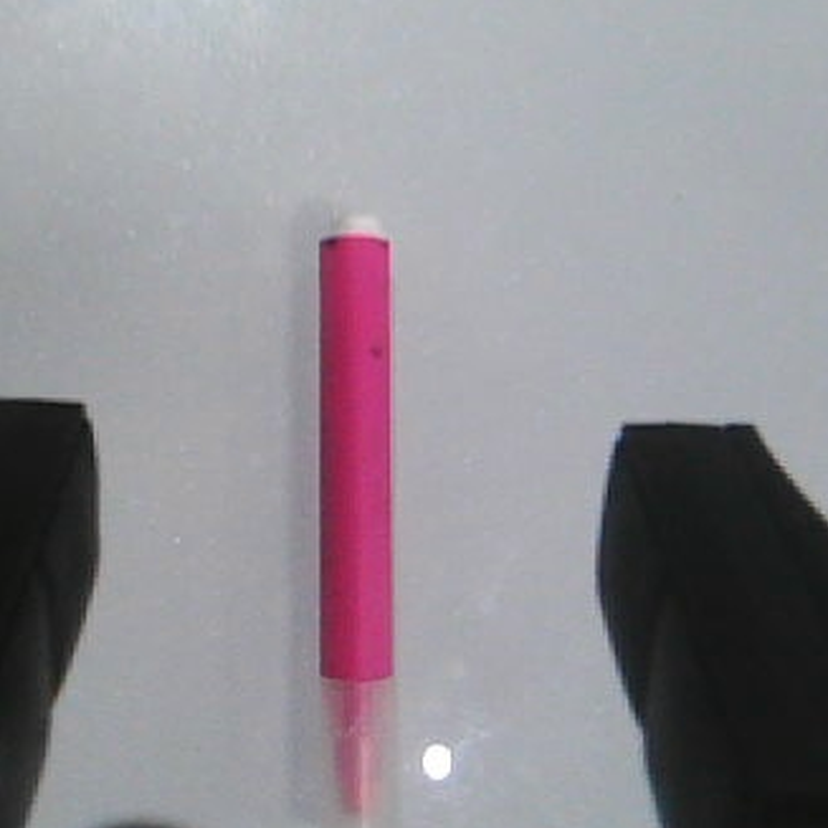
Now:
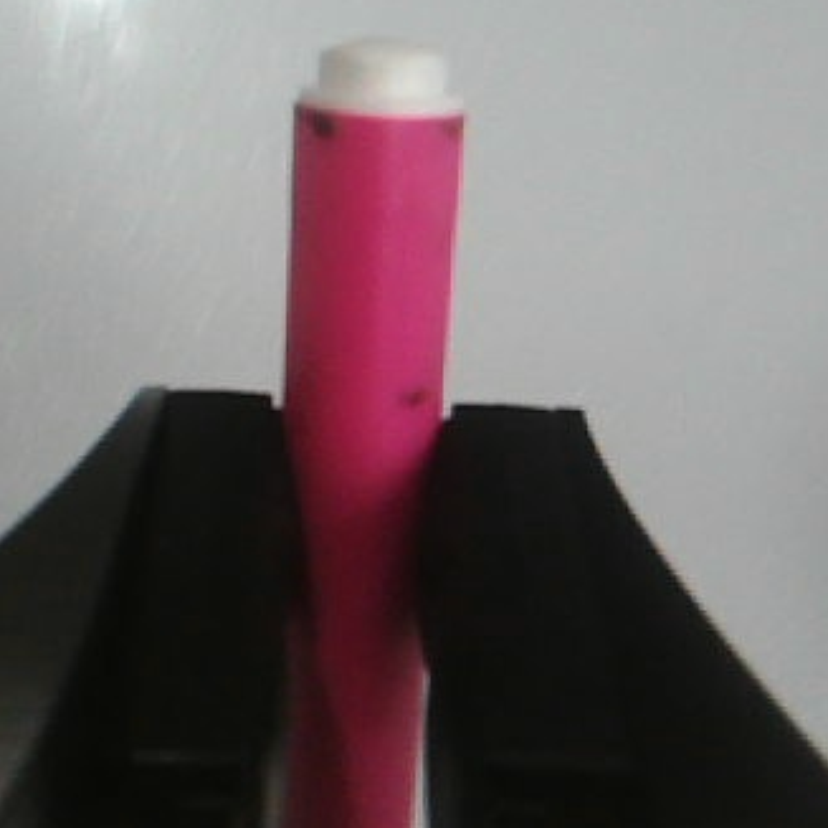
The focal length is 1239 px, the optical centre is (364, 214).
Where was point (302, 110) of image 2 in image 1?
moved
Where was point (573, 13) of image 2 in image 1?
out of view
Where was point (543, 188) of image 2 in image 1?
out of view
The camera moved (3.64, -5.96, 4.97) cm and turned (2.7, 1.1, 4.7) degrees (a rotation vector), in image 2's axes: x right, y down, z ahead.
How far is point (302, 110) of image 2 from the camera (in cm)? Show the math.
Same point in image 1: it moved, so can't triangulate
Depth by eye ≈ 10.2 cm
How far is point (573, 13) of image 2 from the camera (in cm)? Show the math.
Same point in image 1: out of view, so can't triangulate
Depth by eye ≈ 27.5 cm
